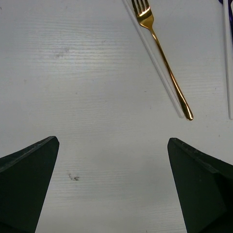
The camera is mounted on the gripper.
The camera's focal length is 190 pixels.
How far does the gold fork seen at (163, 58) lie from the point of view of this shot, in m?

About 0.281 m

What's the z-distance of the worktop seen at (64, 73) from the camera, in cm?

About 27.9 cm

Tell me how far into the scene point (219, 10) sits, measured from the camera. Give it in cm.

About 27.9 cm

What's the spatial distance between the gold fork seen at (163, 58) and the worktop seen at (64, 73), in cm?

About 14.7 cm

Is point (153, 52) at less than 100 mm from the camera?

No

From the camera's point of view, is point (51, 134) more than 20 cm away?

Yes

